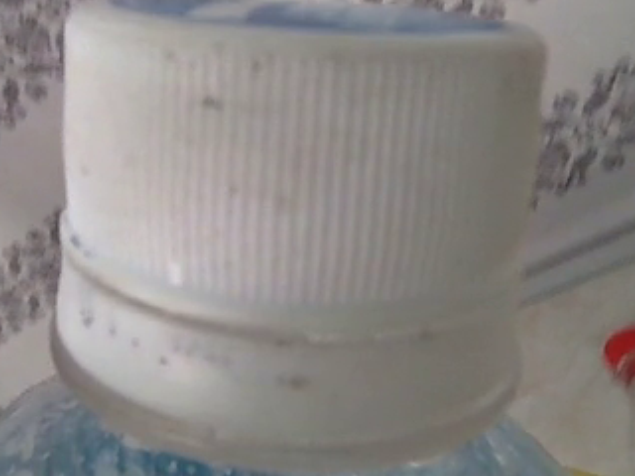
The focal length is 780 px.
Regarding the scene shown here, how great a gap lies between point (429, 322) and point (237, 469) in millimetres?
22

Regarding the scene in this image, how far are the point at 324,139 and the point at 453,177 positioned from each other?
0.041ft

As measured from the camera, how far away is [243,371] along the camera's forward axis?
69 millimetres

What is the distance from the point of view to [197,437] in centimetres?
7.0

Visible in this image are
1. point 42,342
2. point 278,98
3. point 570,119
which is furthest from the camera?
point 42,342

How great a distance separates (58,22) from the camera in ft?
1.432

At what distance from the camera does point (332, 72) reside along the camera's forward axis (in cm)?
6.3

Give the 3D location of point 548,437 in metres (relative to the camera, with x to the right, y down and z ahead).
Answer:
(0.133, 0.115, 0.465)

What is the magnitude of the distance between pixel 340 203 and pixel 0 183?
0.523 metres

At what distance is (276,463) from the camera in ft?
0.231

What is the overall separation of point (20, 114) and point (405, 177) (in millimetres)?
472

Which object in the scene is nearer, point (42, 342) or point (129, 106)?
point (129, 106)

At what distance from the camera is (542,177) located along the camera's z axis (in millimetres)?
503

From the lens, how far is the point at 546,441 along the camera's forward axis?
464 mm

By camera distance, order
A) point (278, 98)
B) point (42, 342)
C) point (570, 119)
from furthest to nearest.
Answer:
point (42, 342) → point (570, 119) → point (278, 98)

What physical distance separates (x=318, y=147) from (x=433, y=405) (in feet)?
0.090

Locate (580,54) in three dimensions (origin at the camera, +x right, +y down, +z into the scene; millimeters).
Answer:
(143, -101, 436)

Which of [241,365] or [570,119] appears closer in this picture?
[241,365]

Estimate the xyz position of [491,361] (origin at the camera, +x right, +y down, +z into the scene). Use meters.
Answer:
(0.017, 0.012, 0.079)

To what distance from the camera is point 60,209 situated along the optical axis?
1.810 feet

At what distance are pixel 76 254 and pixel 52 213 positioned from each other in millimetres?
510

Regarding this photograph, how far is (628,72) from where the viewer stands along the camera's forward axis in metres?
0.442
